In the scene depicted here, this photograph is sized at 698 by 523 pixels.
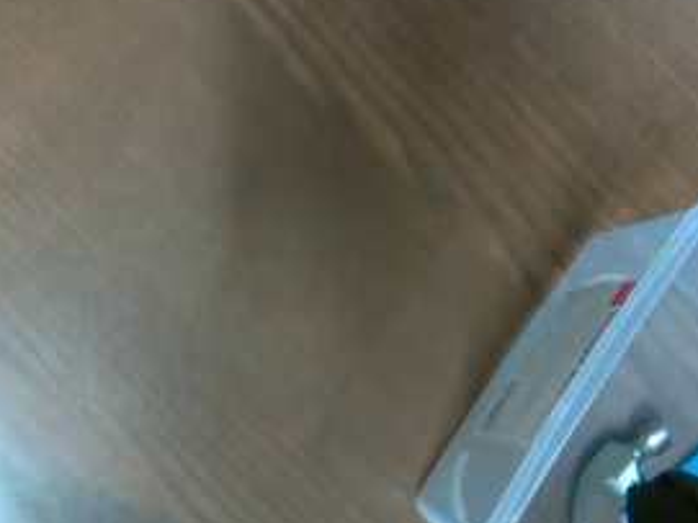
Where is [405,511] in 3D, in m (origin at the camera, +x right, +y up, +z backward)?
(0.024, -0.114, -0.396)

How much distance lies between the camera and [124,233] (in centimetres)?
36.6

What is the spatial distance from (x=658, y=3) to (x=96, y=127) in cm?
29.5

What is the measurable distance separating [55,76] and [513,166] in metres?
0.223

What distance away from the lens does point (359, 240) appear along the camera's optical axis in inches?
15.66

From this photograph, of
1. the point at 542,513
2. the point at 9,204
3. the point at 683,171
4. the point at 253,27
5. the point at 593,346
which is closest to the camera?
the point at 593,346

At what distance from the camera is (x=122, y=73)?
0.370 metres

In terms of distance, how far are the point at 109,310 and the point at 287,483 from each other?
111mm

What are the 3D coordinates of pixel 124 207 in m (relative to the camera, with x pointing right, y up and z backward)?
(-0.101, 0.024, -0.367)

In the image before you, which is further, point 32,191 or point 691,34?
point 691,34

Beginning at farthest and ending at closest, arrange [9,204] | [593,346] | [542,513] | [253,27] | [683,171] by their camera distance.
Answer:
[683,171]
[542,513]
[253,27]
[9,204]
[593,346]

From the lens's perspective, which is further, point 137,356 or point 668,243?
point 137,356

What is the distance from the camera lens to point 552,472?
417mm

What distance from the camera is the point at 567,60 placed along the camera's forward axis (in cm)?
43.6

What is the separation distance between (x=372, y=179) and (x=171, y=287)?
0.354 ft

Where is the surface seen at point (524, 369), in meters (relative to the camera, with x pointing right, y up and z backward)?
(0.073, -0.046, -0.378)

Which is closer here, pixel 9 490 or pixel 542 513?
pixel 9 490

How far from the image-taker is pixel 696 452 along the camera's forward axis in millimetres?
438

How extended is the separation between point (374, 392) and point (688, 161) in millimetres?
203

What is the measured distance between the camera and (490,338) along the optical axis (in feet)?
1.357

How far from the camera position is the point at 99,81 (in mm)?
367

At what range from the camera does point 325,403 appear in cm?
38.8

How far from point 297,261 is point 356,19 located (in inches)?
4.78
